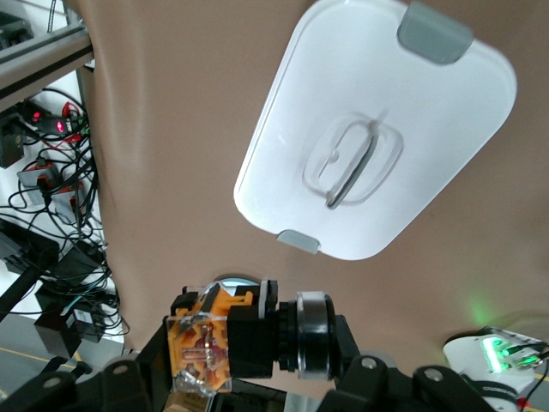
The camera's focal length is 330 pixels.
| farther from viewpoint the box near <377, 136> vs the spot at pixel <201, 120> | The spot at pixel <201, 120> |
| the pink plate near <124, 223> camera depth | Not visible |
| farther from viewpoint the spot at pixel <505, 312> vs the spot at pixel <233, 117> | The spot at pixel <505, 312> |
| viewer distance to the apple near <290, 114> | Not in frame |
